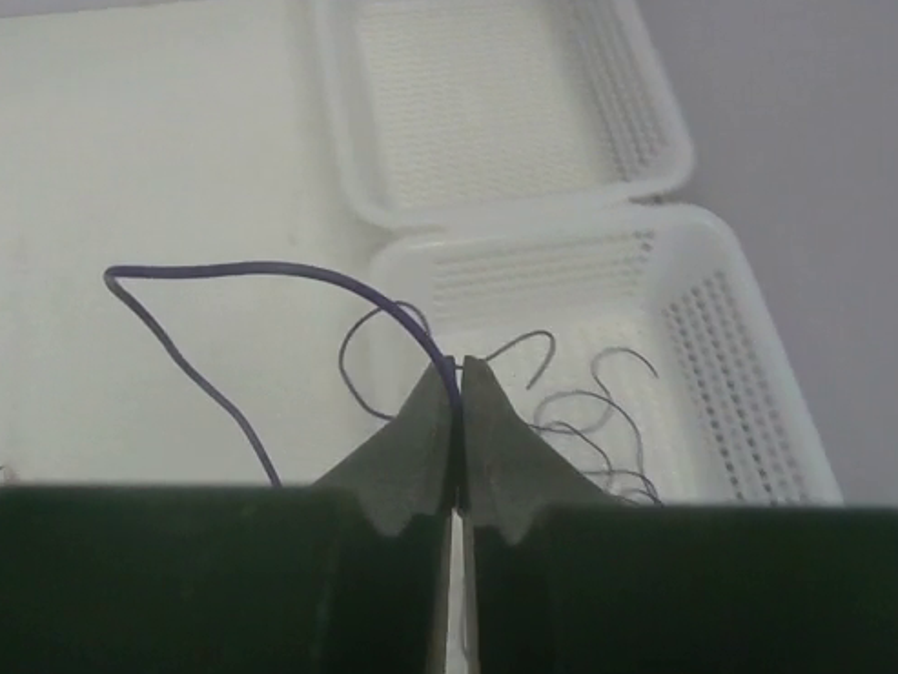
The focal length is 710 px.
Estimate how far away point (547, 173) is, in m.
0.663
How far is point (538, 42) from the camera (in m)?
0.739
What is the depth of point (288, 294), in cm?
59.0
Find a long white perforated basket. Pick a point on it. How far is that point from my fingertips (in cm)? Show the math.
Where the fingertips would meet: pixel (458, 370), depth ~ 14.9 cm
Long white perforated basket: pixel (496, 77), depth ~ 71.1 cm
Forward = object depth - fingertip depth = 71.1 - 14.9 = 56.2 cm
Right of the fingertips ~ 3.2 cm
Down from the fingertips ~ -22.6 cm
Straight-line distance = sqrt(forward**2 + right**2 + down**2) = sqrt(56.2**2 + 3.2**2 + (-22.6)**2) = 60.7 cm
